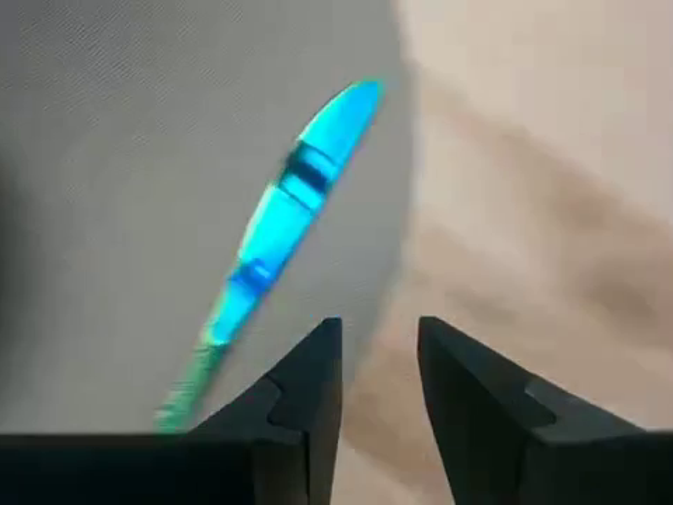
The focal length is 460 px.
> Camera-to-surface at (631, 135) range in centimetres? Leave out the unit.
17.9
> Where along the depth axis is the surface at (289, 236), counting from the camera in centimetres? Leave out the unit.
17.8
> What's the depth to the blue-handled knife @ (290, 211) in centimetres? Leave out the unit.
17.9
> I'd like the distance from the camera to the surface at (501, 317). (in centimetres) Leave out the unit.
17.4
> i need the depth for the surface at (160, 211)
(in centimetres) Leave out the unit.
18.3
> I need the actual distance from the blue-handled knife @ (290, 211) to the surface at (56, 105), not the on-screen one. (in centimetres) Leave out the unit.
10.9
